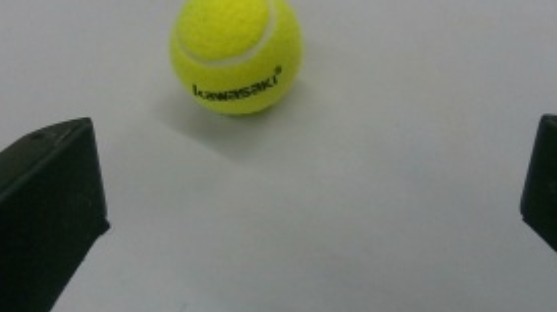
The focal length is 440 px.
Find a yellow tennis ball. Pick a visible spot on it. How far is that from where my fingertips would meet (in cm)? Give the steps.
Where the fingertips would meet: pixel (315, 167), depth ~ 11.2 cm
Yellow tennis ball: pixel (235, 45), depth ~ 19.6 cm
Ahead = object depth - fingertip depth = 19.6 - 11.2 = 8.4 cm
Right of the fingertips ~ -2.9 cm
Down from the fingertips ~ -4.9 cm
Distance = sqrt(ahead**2 + right**2 + down**2) = sqrt(8.4**2 + (-2.9)**2 + (-4.9)**2) = 10.1 cm
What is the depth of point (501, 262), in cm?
18.4
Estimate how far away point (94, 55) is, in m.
0.280
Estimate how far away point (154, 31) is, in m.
0.294
